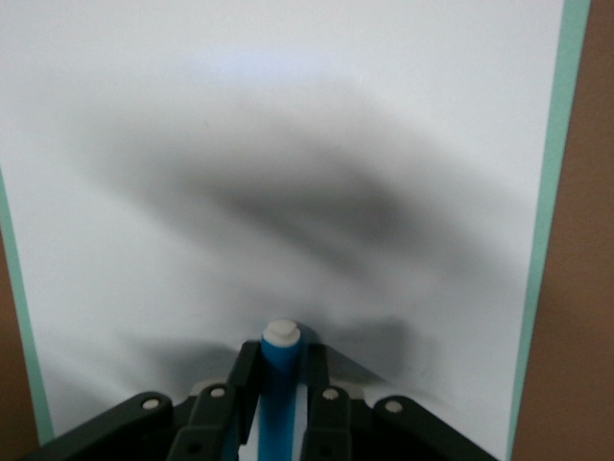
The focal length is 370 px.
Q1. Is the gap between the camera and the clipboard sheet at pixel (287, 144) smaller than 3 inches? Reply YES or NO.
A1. NO

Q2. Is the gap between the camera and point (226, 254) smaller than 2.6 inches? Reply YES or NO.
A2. NO

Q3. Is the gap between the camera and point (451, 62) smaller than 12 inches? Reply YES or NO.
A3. YES

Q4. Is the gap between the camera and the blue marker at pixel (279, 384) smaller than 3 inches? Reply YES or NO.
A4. NO

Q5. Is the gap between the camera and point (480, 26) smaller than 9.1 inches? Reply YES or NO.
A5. YES

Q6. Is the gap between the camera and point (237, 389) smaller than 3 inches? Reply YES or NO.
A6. NO

